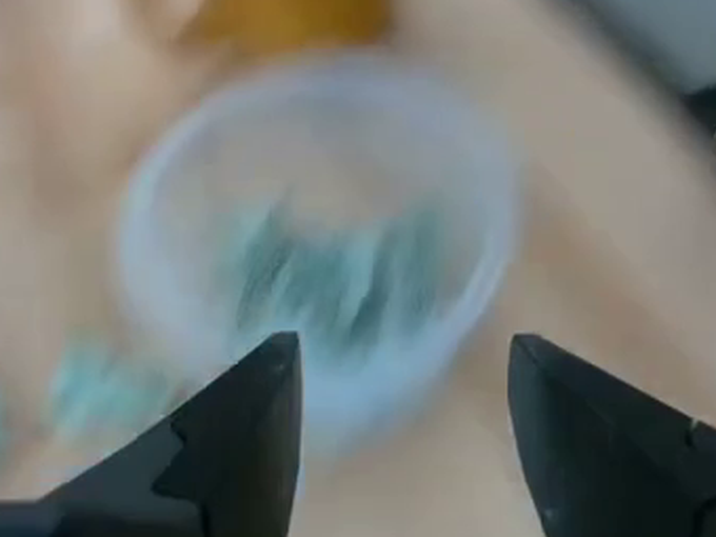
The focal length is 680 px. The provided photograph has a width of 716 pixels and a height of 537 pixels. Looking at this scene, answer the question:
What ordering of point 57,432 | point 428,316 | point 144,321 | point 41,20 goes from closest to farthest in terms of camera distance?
point 428,316
point 57,432
point 144,321
point 41,20

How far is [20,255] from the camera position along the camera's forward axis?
0.925 ft

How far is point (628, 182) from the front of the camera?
0.915ft

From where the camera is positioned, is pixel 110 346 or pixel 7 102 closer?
pixel 110 346

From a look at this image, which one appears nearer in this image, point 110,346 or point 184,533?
point 184,533

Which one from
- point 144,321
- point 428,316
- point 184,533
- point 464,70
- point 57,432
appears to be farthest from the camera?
point 464,70

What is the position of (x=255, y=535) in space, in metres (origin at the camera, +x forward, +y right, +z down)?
(0.077, -0.011, 0.030)

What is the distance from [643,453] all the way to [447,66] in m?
0.28

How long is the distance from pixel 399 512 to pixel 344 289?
0.07 m

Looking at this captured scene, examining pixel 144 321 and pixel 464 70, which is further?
pixel 464 70

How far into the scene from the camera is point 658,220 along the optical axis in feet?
0.88

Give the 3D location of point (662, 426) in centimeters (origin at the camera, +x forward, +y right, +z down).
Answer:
(7.5, 3.3, 1.7)

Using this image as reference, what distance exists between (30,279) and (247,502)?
0.24m

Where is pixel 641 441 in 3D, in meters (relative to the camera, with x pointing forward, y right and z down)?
(0.071, 0.029, 0.018)

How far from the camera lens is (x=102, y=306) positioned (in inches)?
10.48

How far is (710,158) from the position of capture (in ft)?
0.93

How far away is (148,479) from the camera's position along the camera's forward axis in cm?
6.2

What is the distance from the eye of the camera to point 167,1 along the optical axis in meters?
0.36

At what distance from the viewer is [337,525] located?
0.22 meters

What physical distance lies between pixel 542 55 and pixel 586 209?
9.0 centimetres

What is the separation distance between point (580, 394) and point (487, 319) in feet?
0.56

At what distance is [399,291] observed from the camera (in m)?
0.22

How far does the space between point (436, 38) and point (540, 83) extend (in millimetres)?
56
